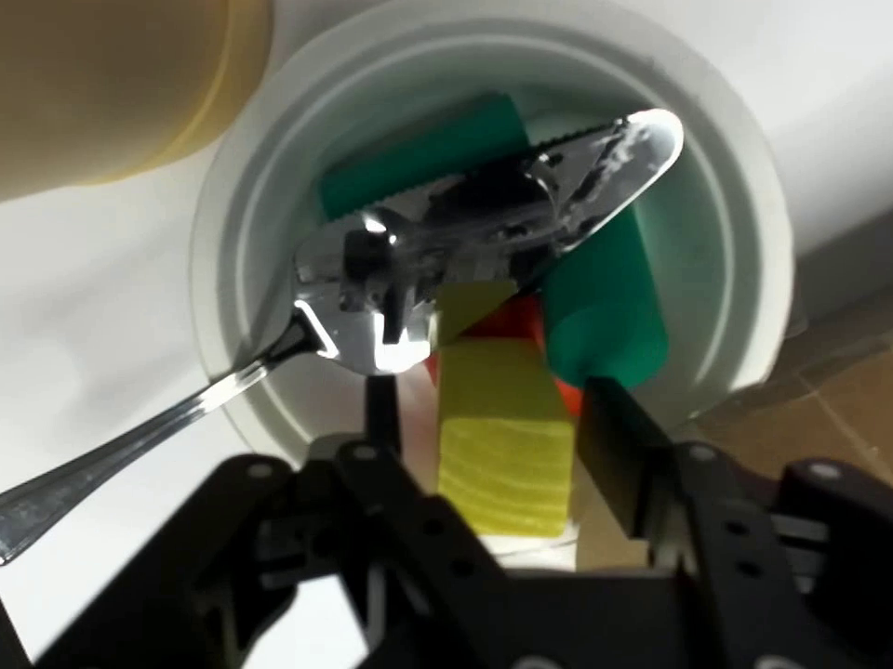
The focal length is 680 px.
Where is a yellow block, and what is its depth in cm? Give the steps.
Pixel: (505, 465)
Endpoints: (439, 437), (573, 437)
Span in the image = 573 − 439 = 134 px
Actual span ≈ 2.8 cm
Distance from the camera = focal length × actual span / span in the image = 680 × 2.8 / 134 = 14.2 cm
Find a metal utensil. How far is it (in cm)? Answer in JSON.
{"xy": [380, 258], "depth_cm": 18.4}
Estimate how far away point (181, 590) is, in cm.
8.9
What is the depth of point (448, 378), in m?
0.167
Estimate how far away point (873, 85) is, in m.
0.204
